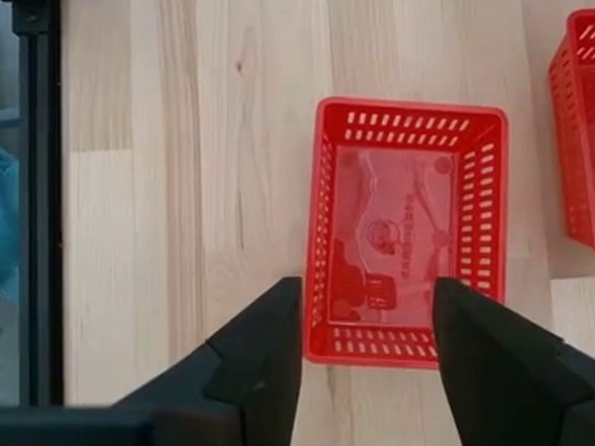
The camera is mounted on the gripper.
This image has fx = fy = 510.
The red basket seen at column 407, row 213 lies ahead of the gripper tips, along the gripper axis, by 23.0 cm.
Relative to the end effector, the red basket seen at column 407, row 213 falls on the right.
